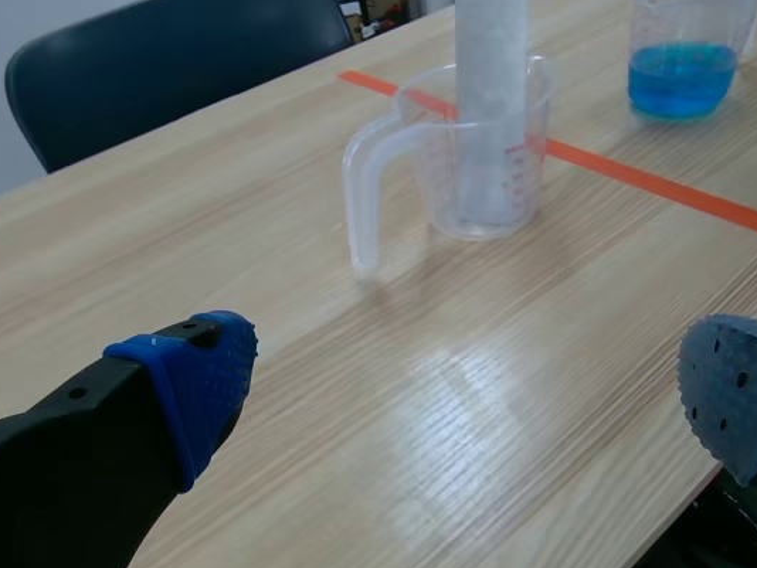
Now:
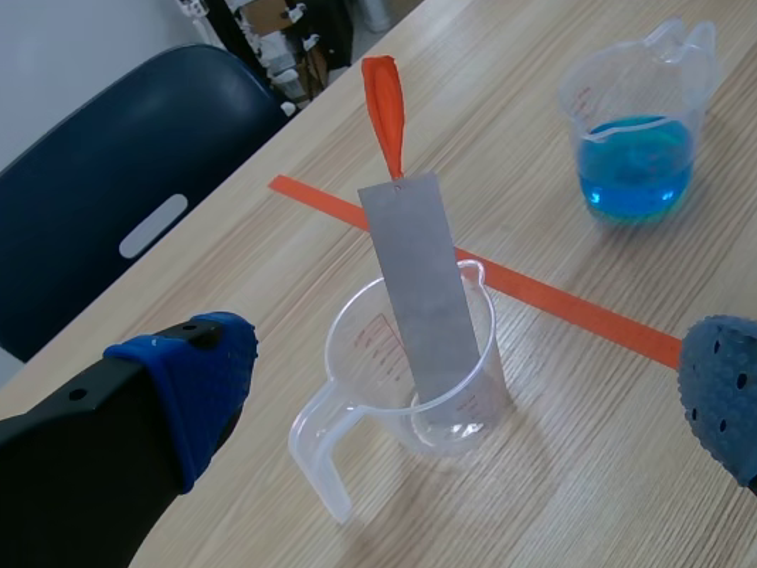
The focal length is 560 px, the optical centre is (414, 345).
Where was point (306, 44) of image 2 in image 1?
hidden
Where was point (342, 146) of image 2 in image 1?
[412, 58]
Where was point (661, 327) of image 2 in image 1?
[686, 183]
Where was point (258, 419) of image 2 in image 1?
[295, 212]
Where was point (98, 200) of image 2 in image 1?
[172, 71]
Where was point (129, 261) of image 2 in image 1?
hidden
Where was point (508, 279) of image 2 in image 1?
[550, 145]
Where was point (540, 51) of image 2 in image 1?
[604, 20]
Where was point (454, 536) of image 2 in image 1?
[470, 295]
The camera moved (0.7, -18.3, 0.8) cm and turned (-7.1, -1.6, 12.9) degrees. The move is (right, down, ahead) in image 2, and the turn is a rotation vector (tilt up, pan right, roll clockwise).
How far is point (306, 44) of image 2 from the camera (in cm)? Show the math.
Same point in image 1: hidden, so can't triangulate
Depth by eye ≈ 192.7 cm
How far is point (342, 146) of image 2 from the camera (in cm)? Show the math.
Same point in image 1: (412, 58)
Lens distortion: small
Without the rotation = (412, 58) rotated by (7.1, 1.6, -12.9) degrees = (351, -28)
Disparity in y = -28 - 146 = -174 px
Pixels from centre = -28 - 345 = -373 px
Depth = (focal length × move down - pixels from centre × move ahead) / disparity = (560 × (-18.3) - (-373) × 0.8) / (-174) = (-10248 - (-298.4)) / (-174) = -9949.6 / (-174) = 57.2 cm
